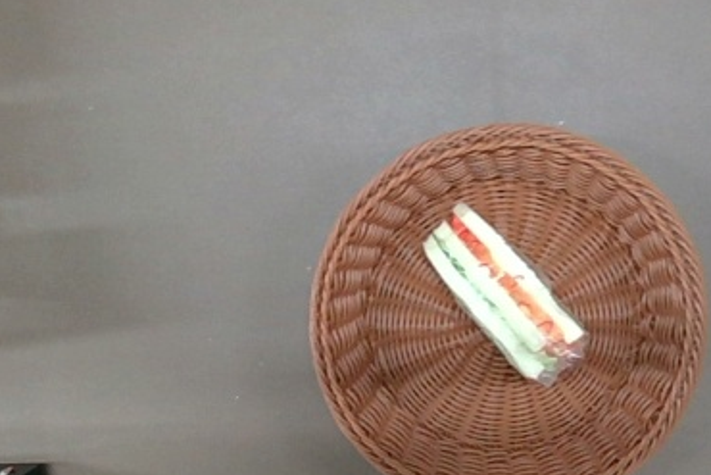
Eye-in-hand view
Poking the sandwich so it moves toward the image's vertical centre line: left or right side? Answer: right
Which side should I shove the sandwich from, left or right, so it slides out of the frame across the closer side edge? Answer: left
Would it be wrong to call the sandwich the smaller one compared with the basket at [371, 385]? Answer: no
